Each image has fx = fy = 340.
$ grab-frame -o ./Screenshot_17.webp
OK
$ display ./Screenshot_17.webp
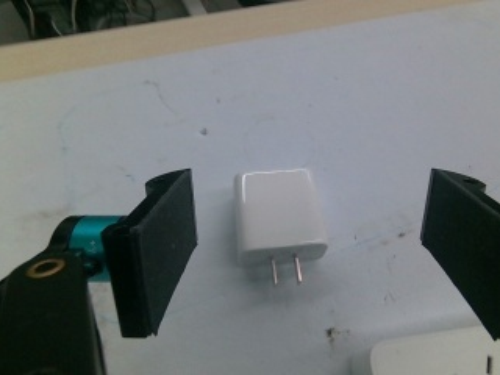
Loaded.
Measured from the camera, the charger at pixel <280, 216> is 0.18 m away.
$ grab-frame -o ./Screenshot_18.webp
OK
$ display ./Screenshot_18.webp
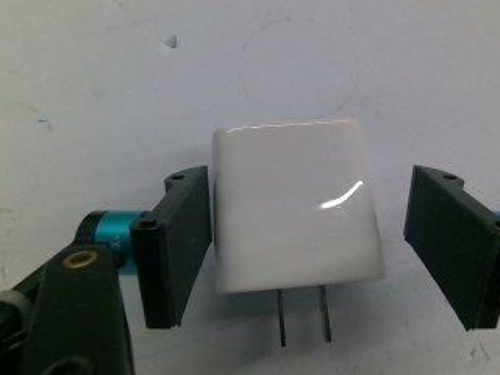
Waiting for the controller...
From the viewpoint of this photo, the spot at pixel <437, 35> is 0.14 m away.
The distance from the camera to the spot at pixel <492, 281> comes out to 0.06 m.
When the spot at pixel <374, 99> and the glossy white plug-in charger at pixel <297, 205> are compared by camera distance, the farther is the spot at pixel <374, 99>.
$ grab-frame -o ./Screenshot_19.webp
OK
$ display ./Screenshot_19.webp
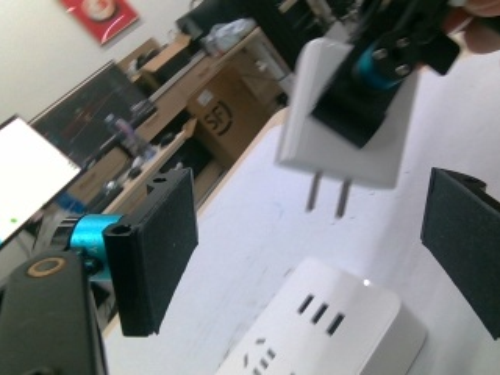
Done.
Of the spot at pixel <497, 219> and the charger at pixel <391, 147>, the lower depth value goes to the spot at pixel <497, 219>.
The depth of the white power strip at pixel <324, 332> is 0.18 m.
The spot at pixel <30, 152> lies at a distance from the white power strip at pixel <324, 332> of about 1.68 m.
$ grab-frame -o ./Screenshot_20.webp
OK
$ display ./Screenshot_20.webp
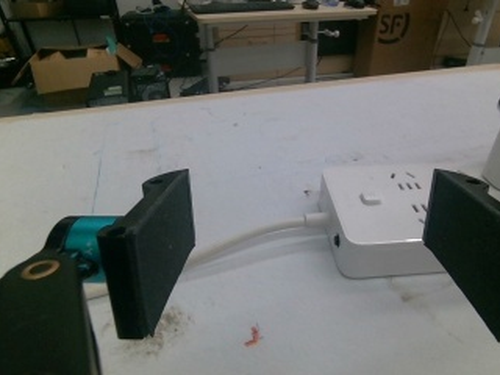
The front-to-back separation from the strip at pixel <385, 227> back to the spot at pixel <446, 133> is 0.16 m.
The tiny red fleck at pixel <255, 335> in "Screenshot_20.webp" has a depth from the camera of 0.18 m.
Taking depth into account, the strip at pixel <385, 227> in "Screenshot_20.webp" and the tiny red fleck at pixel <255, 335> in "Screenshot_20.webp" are 0.10 m apart.
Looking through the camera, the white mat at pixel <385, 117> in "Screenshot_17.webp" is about 0.26 m away.
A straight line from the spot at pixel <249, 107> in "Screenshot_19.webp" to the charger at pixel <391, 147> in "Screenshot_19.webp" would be 2.75 m long.
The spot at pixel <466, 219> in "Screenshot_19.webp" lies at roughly 0.08 m from the camera.
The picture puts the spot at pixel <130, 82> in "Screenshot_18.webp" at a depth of 0.14 m.
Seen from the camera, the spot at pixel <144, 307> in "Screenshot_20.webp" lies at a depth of 0.07 m.
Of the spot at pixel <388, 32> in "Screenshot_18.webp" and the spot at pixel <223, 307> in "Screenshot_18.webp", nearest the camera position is the spot at pixel <223, 307> in "Screenshot_18.webp".
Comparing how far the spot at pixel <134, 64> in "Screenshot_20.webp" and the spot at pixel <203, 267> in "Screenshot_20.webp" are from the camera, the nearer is the spot at pixel <203, 267> in "Screenshot_20.webp".
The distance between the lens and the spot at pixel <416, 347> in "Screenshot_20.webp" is 0.17 m.
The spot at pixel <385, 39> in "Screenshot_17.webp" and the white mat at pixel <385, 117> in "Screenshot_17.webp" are 0.10 m apart.
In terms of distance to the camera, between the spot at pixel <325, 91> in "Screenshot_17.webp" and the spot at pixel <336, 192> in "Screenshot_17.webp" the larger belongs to the spot at pixel <325, 91> in "Screenshot_17.webp".
